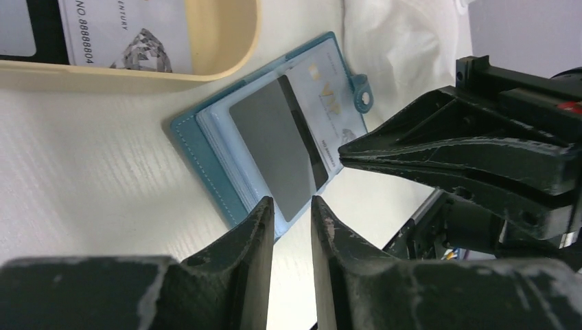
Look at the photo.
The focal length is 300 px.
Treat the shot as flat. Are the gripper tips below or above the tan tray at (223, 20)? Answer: Below.
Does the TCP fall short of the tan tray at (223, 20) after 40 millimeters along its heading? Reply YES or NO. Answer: YES.
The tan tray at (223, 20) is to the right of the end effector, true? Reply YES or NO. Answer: NO.
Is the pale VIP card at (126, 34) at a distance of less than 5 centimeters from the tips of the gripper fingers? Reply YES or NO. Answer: NO.
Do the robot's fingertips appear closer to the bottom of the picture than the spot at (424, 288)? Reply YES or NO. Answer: NO.
